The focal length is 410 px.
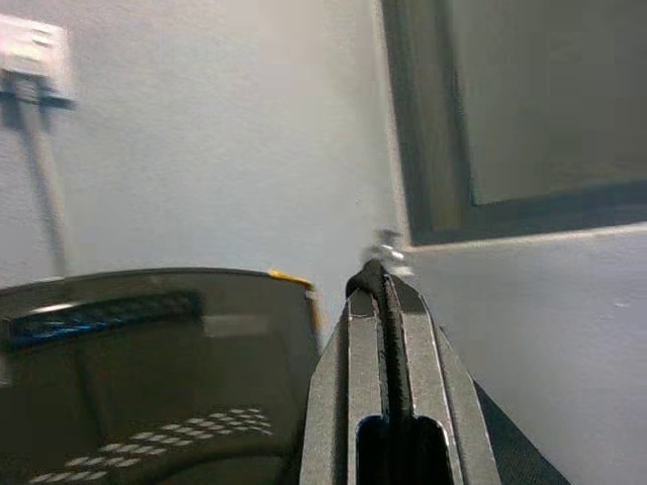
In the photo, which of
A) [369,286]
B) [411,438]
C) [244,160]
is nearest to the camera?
[411,438]

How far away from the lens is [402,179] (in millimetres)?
838

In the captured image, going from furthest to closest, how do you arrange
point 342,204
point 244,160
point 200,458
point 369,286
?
point 342,204, point 244,160, point 200,458, point 369,286

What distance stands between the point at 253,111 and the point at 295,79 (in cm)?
11.1

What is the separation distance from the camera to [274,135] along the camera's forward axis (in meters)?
0.658

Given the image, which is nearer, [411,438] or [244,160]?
[411,438]

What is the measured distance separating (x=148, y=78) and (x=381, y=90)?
45.9 centimetres

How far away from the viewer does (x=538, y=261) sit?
2.093ft

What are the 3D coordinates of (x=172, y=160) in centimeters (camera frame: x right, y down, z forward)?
(-20.7, -10.9, 55.1)

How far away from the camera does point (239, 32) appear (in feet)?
2.063

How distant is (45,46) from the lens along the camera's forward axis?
0.454 m

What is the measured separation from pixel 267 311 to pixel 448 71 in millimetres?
588

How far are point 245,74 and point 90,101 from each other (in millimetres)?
231

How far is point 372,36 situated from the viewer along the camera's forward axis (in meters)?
0.818

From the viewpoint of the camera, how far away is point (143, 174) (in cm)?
52.4

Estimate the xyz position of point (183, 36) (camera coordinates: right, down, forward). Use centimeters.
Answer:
(-20.0, -28.7, 57.3)

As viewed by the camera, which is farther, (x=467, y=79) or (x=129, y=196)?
(x=467, y=79)

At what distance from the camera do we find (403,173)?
837 millimetres

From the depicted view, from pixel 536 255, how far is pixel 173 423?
0.557 m

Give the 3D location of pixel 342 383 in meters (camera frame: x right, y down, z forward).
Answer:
(0.003, 0.025, 0.072)

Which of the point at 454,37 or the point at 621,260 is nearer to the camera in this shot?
the point at 621,260

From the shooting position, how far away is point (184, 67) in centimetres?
57.2

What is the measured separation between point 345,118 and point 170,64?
319 mm
